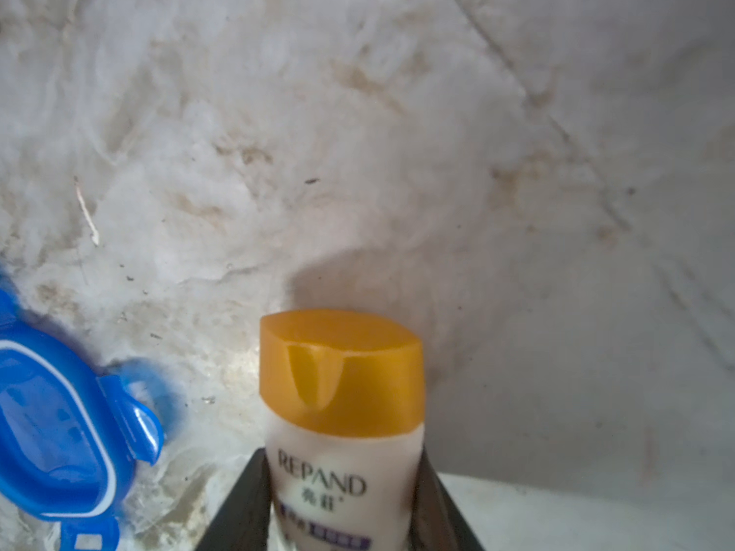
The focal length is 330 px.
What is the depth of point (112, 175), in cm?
9.5
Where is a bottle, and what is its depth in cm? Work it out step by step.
Pixel: (326, 481)
Endpoints: (266, 441), (422, 441)
Size in pixels = 422 - 266 = 156 px
Physical size: about 3.5 cm
Depth = focal length * physical size / size in pixels = 330 * 3.5 / 156 = 7.4 cm
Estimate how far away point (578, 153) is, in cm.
6.7
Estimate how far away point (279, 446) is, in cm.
7.3
